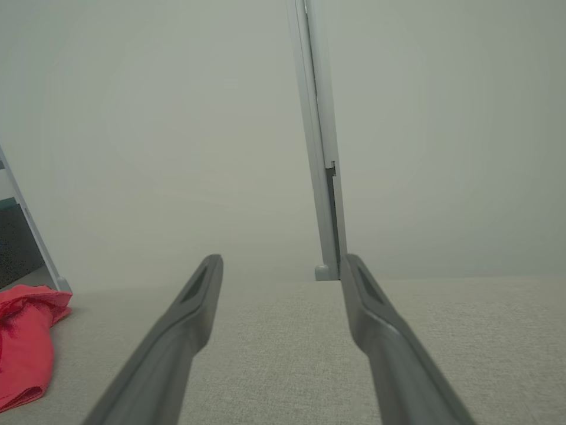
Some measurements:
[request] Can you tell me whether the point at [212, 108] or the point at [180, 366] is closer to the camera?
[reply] Pretty sure it's the point at [180, 366].
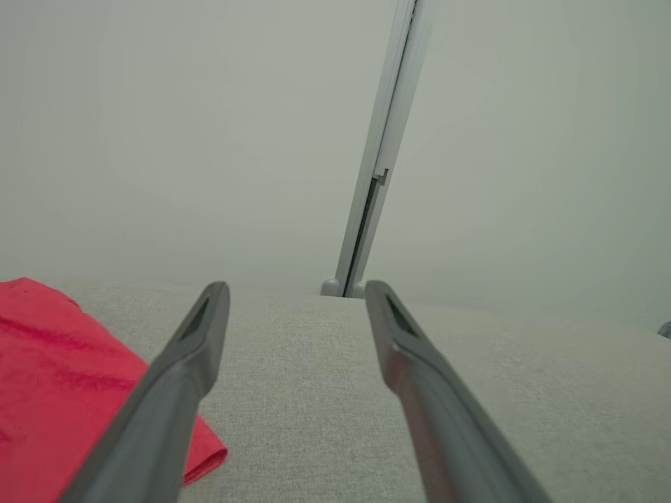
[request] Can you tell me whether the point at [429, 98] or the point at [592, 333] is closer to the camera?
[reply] Pretty sure it's the point at [592, 333].
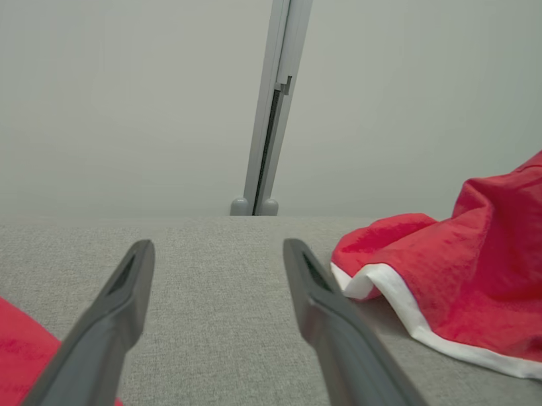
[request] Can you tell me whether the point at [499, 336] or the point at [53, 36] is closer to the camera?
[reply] Pretty sure it's the point at [499, 336].
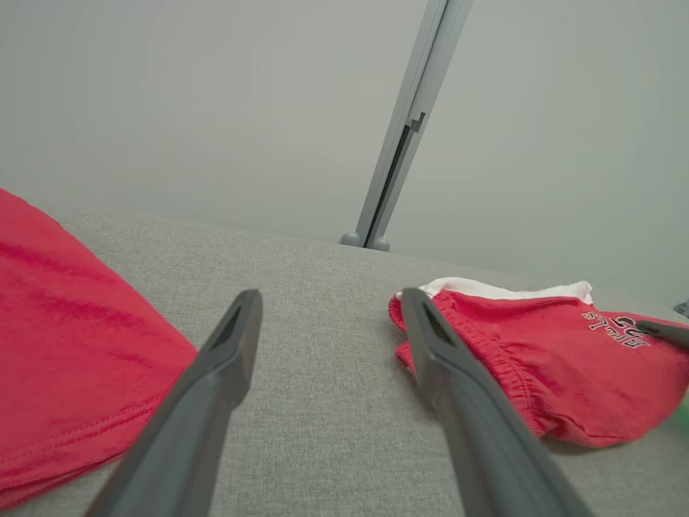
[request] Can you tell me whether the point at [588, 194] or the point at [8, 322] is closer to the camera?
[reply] Pretty sure it's the point at [8, 322].
